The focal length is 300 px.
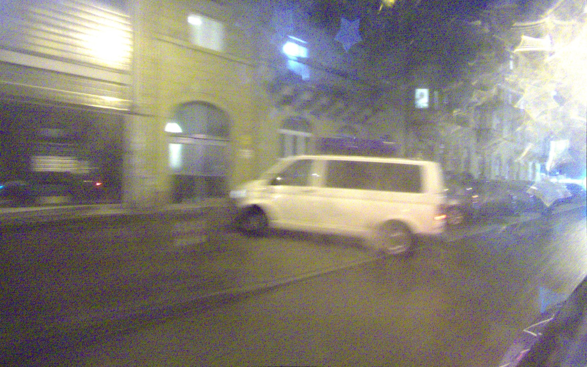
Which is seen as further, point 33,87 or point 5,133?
point 5,133

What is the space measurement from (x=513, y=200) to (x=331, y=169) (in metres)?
12.2

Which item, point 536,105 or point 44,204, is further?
point 536,105

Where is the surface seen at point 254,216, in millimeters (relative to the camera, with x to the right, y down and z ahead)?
(-793, 801, 6871)

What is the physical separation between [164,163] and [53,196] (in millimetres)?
3051

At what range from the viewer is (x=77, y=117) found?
8.74 metres

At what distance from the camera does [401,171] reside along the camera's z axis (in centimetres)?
607

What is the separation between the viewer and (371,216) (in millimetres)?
6135

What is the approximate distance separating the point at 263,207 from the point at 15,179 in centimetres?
810

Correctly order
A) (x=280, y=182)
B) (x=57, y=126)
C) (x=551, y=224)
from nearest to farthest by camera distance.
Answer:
(x=280, y=182)
(x=57, y=126)
(x=551, y=224)

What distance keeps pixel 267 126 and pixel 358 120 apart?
561 centimetres

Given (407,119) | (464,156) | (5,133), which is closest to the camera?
(5,133)

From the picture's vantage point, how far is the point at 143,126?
31.2 feet

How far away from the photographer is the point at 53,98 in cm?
729

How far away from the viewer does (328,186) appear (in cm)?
642

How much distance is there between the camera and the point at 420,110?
1923 cm

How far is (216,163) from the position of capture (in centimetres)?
1140

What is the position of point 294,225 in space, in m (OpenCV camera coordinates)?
(0.12, 0.95, 6.62)

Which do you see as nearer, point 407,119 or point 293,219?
point 293,219

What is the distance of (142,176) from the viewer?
31.3ft

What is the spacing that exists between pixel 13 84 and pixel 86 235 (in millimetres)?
4796

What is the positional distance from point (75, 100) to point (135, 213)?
153 inches

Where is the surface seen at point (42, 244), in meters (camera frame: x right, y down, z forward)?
(-4.46, 1.12, 5.47)
